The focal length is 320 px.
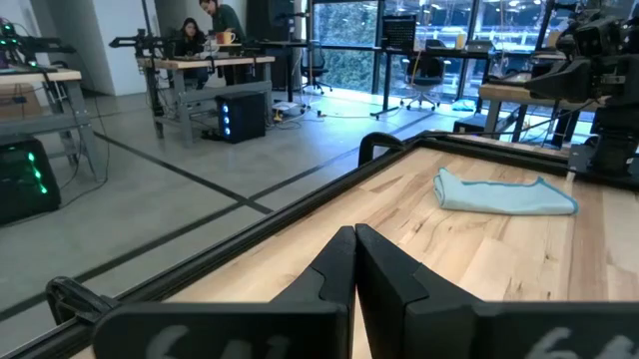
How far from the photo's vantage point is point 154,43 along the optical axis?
9.841 feet

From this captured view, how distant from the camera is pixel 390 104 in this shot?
4.70 m

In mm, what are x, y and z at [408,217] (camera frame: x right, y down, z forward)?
(129, 53, 485)

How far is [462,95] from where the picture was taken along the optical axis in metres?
4.31

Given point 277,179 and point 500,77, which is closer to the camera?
point 500,77

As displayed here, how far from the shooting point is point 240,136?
10.840 ft

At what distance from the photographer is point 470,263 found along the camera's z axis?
1.273 ft

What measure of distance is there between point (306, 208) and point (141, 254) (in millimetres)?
1526

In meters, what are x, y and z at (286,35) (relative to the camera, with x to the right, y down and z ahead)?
(-0.453, -1.819, 3.971)

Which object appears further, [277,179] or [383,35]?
[383,35]

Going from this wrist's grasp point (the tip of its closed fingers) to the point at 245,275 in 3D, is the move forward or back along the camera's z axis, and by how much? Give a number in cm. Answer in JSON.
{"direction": "forward", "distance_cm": 25.3}

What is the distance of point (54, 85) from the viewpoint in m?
2.28

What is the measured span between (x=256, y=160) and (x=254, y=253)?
2.57 metres

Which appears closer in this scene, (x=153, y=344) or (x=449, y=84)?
(x=153, y=344)

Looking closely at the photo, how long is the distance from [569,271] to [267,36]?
3.97 m

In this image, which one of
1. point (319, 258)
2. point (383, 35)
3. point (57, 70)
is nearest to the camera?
point (319, 258)

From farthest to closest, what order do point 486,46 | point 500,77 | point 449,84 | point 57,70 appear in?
point 449,84 → point 486,46 → point 57,70 → point 500,77

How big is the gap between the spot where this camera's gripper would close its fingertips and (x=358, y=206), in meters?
0.41

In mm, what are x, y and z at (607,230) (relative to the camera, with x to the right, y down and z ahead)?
(410, 69, 461)

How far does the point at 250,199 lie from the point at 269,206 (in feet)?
0.56

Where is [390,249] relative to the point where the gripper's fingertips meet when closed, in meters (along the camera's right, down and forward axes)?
(0.008, -0.002, -0.025)

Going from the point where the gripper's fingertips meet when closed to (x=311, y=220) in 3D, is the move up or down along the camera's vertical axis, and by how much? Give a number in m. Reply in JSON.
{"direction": "down", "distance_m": 0.037}

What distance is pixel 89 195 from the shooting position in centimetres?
226.5

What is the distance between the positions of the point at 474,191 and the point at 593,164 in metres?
0.28

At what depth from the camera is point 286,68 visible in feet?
14.00

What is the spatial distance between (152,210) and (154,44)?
1811 mm

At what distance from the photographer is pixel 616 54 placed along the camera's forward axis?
1.559 ft
